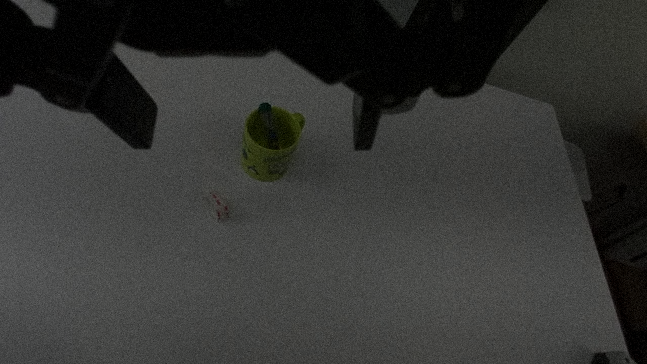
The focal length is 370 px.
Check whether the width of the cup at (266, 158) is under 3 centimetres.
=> No.
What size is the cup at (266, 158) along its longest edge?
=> Roughly 12.4 centimetres at its longest.
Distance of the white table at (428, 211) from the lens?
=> It's 68.1 centimetres away.
